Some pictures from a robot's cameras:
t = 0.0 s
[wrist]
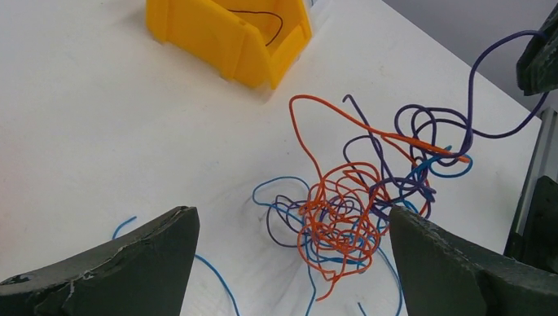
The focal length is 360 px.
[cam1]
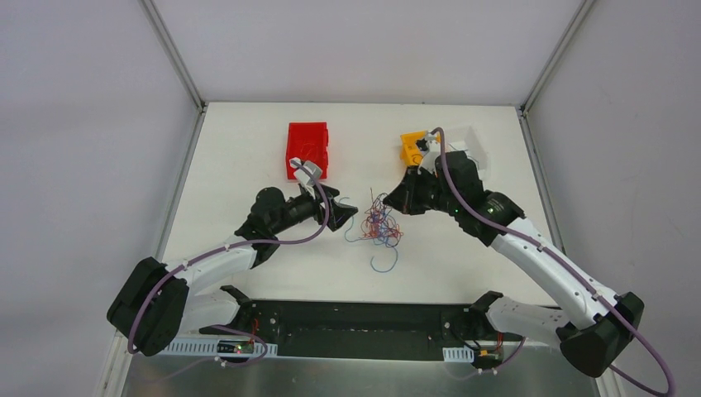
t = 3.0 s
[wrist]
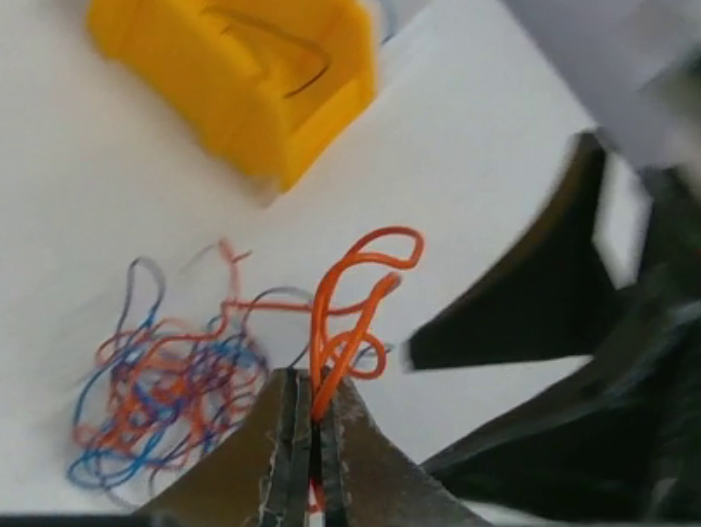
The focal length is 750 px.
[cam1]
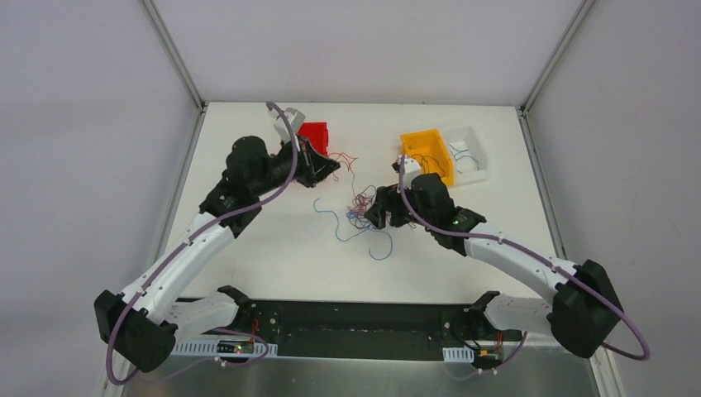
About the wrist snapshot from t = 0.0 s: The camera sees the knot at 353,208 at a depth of 355 millimetres.
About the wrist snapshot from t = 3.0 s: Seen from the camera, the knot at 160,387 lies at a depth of 406 millimetres.
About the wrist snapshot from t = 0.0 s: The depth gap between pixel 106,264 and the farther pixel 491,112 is 468 millimetres.
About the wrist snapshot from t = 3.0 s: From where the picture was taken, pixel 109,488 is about 370 millimetres away.
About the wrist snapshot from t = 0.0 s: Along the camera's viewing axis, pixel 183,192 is 323 millimetres out.
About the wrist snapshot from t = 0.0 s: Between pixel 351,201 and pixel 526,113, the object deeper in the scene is pixel 526,113.
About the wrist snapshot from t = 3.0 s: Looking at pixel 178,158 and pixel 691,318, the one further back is pixel 178,158.
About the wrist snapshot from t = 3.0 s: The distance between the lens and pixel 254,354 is 443 millimetres.
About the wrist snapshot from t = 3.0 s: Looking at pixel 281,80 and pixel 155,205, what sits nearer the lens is pixel 155,205.
